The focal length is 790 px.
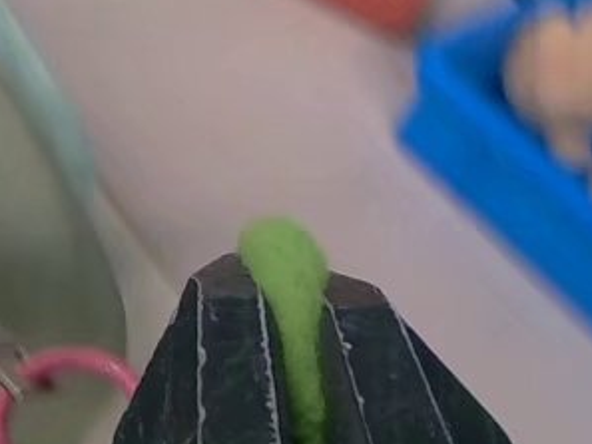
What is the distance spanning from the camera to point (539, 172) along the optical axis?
38.9 cm

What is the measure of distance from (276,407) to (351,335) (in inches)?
0.50

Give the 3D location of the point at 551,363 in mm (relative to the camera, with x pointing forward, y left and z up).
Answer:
(395, -122, -68)

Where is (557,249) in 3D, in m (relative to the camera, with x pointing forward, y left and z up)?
(0.406, -0.129, -0.014)

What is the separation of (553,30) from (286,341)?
0.433m

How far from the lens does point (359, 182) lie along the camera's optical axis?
0.413m

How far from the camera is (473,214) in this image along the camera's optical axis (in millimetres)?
429

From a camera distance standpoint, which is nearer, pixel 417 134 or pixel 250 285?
pixel 250 285

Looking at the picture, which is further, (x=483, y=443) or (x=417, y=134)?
(x=417, y=134)

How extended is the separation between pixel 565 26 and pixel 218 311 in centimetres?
44.1

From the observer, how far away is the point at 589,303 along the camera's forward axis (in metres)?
0.411

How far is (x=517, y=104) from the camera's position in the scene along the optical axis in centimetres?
47.6

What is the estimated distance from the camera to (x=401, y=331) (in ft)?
0.253

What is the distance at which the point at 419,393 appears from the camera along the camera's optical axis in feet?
0.230

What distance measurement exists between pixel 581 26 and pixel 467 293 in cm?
18.2

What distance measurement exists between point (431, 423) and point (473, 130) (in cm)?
34.7

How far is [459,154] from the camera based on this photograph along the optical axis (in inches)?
16.33

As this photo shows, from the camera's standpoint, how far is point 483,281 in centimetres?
40.8

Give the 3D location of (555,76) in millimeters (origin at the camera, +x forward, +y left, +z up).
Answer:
(462, -147, 83)

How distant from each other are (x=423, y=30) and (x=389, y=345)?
474 millimetres
